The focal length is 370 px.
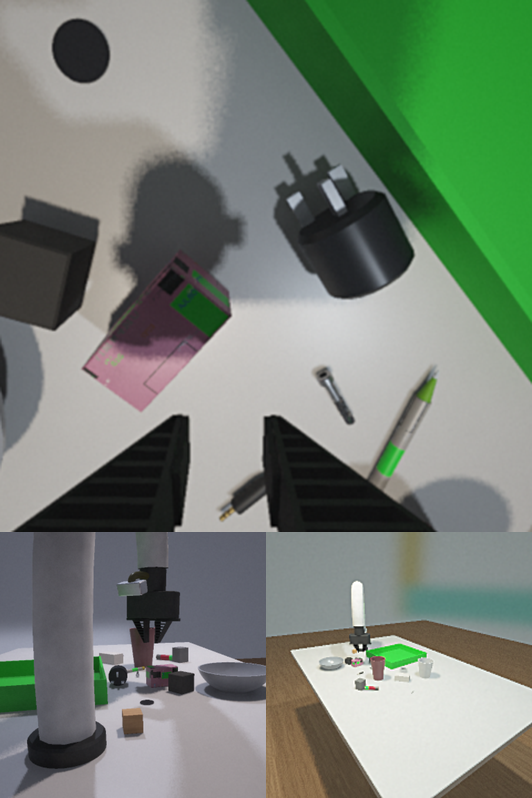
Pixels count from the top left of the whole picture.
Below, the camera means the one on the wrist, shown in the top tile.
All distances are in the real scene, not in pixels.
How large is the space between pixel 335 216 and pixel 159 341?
9.4 cm

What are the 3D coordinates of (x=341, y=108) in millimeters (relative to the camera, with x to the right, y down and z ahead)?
(31, -67, 170)

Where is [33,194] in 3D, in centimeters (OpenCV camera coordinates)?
(-11.4, -3.5, 17.2)

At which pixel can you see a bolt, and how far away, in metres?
(336, 396), 0.208 metres

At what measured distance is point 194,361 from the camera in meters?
0.201

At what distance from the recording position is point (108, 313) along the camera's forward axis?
0.618 ft

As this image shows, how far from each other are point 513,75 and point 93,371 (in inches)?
9.06

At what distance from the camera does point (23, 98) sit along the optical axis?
0.536ft

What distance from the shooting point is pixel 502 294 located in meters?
0.174

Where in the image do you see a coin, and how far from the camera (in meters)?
(80, 51), 0.162 meters

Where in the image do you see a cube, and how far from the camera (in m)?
[31,273], 0.144 m

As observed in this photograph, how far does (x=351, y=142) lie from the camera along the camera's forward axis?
0.188m

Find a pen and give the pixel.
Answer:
[403, 433]

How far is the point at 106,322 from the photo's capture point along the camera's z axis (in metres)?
0.189

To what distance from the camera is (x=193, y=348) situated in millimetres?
155

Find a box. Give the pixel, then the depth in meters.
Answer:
(160, 332), 0.152 meters

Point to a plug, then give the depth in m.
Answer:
(351, 238), 0.155 m

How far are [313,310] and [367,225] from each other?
0.065 m

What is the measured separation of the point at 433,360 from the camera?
0.220m

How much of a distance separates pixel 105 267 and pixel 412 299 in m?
0.164
